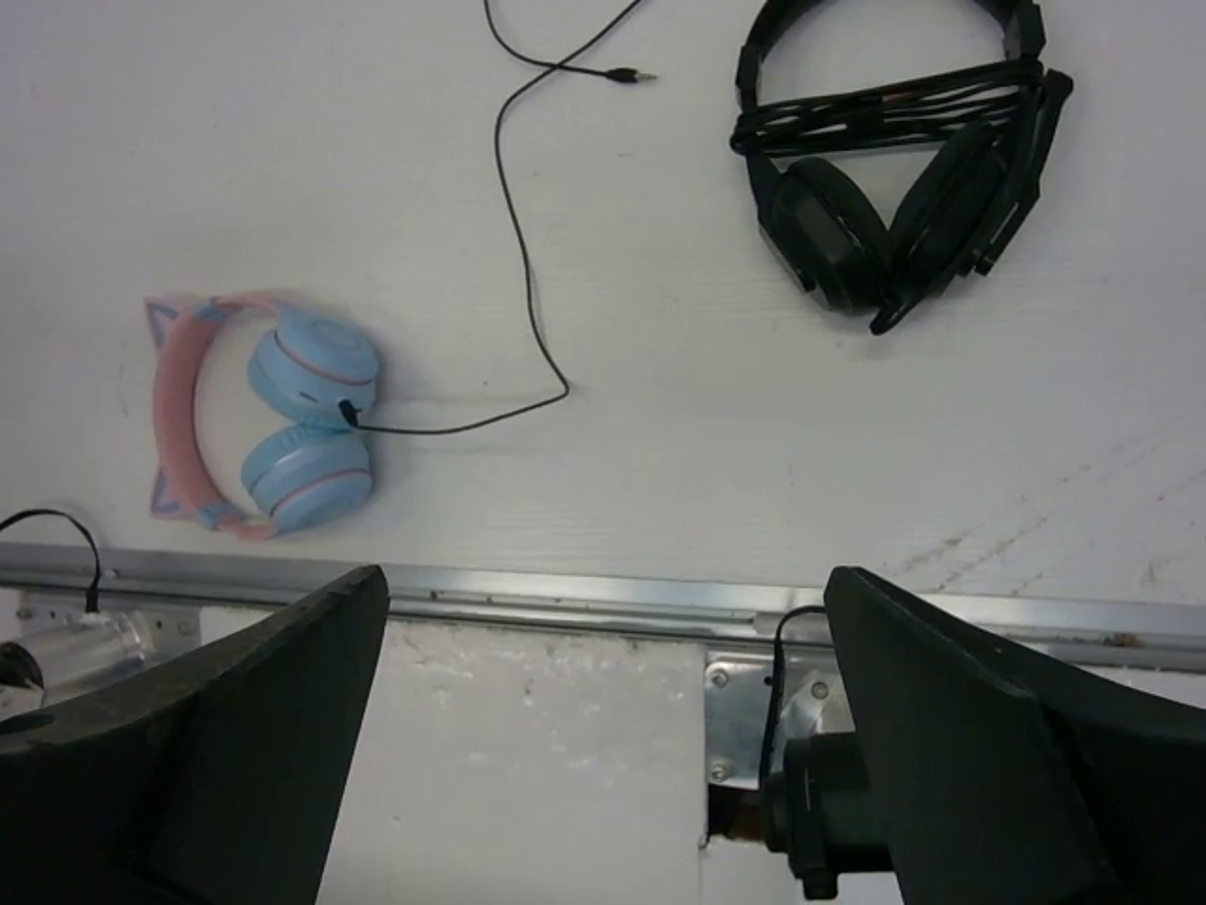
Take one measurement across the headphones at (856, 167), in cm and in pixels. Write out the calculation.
True span: about 14.6 cm
Endpoints: (749, 167), (1043, 167)
Apparent span = 1043 - 749 = 294 px
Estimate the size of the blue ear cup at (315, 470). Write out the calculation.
True span: about 7.9 cm
Endpoints: (256, 501), (363, 447)
Apparent span = sqrt((363 - 256)^2 + (501 - 447)^2) = 120 px
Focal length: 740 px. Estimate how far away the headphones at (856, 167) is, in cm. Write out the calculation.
Distance from the camera = focal length * true span / apparent span = 740 * 14.6 / 294 = 36.7 cm
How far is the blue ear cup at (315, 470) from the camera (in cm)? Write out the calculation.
Distance from the camera = focal length * true span / apparent span = 740 * 7.9 / 120 = 48.7 cm
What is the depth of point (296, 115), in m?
0.541
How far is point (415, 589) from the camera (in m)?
0.535
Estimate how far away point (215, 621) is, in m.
0.585
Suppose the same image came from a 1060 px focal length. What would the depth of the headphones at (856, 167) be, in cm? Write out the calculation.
Distance from the camera = focal length * true span / apparent span = 1060 * 14.6 / 294 = 52.6 cm
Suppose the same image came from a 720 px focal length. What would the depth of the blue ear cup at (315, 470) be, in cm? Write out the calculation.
Distance from the camera = focal length * true span / apparent span = 720 * 7.9 / 120 = 47.4 cm
